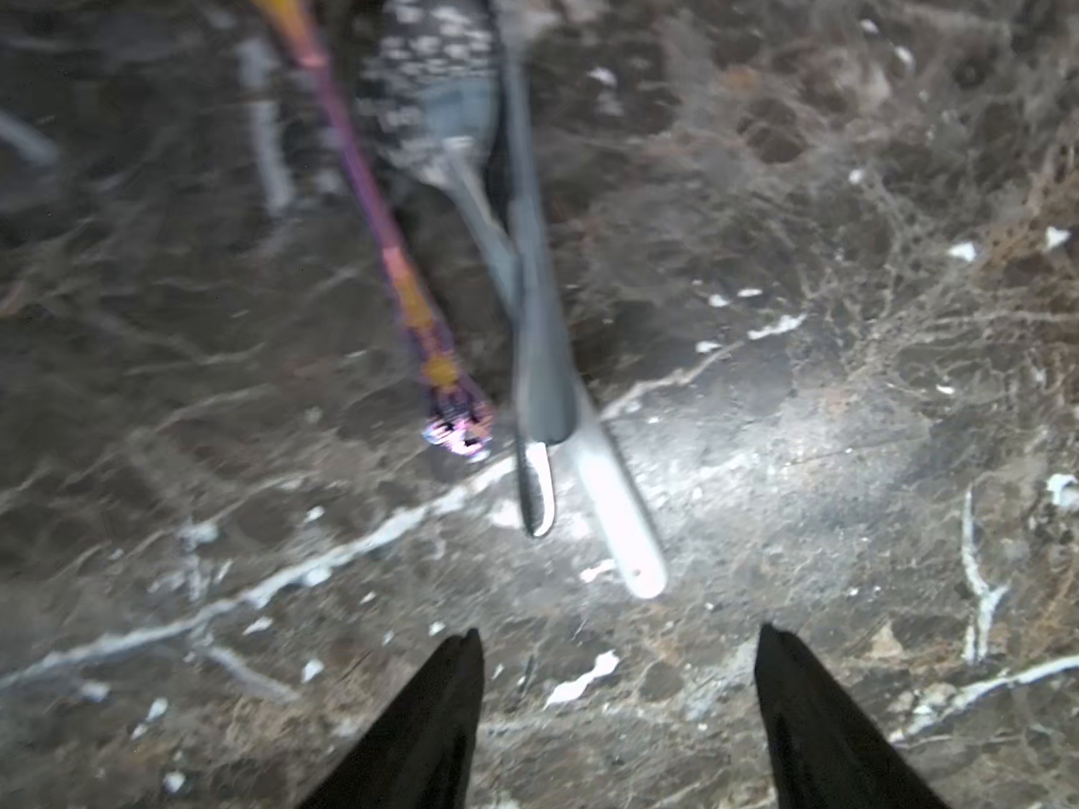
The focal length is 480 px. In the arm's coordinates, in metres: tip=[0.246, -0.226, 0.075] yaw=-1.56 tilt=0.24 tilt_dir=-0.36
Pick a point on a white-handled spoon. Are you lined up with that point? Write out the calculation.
White-handled spoon: pixel (616, 499)
Spot straight below the gripper: (595, 504)
Gap right in the picture: about 0.006 m
Gap up in the picture: about 0.001 m
Picture right, in the arm's axes = (cos(yaw), sin(yaw)) = (cos(-1.56), sin(-1.56)) = (0.011, -1.000)
Picture up, in the arm's axes = (-sin(yaw), cos(yaw)) = (1.000, 0.011)
Move = gap right * picture right + gap up * picture up = 0.006 * (0.011, -1.000) + 0.001 * (1.000, 0.011) = (0.001, -0.006) m
New position = tip + move = (0.246, -0.226) + (0.001, -0.006) = (0.247, -0.232) m
Distance to move = sqrt(0.001^2 + (-0.006)^2) = 0.006 m
Lined up (within 0.02 m)? 0.006 < 0.02, so yes
